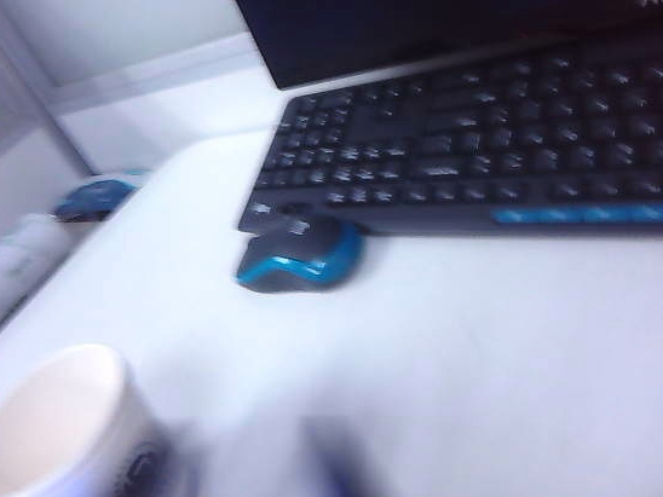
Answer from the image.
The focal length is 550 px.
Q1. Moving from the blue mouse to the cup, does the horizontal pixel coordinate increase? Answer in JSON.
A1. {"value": "no"}

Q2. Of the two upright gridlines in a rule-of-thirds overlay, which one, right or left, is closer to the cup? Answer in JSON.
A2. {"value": "left"}

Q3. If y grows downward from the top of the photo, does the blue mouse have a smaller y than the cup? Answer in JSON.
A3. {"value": "yes"}

